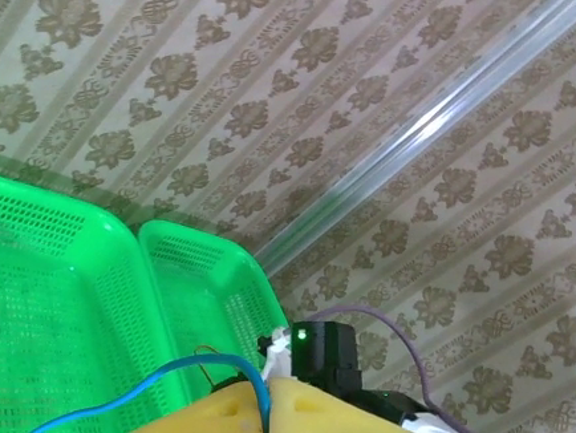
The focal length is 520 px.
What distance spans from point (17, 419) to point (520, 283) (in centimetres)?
66.6

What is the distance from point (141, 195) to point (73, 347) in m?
0.25

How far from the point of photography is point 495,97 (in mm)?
845

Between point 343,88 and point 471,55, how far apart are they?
0.22 m

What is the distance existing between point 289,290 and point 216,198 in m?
0.26

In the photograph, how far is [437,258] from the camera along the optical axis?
840 mm

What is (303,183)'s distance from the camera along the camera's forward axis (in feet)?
2.99

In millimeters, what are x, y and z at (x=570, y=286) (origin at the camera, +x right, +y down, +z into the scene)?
(381, 94, 718)

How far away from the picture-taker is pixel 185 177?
77.9 cm

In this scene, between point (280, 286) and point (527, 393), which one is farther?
point (280, 286)

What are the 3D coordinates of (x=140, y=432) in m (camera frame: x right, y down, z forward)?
(-0.021, 0.031, 0.072)

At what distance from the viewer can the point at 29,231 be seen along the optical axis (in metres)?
0.63

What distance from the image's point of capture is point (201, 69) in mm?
640

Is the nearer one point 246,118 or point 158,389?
point 158,389

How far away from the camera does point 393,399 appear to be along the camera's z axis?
1.698 ft

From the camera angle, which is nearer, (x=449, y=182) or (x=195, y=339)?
(x=195, y=339)

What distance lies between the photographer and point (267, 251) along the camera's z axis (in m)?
1.02
